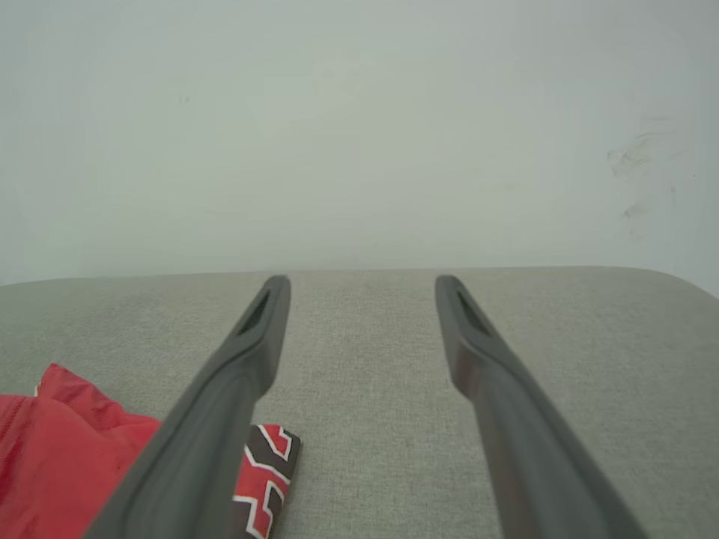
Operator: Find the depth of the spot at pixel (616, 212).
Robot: About 59.8 cm.
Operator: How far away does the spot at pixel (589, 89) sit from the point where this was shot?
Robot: About 53.0 cm.
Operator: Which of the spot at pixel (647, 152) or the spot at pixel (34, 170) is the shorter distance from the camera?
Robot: The spot at pixel (647, 152).
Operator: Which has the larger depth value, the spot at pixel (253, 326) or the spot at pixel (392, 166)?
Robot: The spot at pixel (392, 166).
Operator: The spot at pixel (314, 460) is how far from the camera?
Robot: About 23.7 cm.
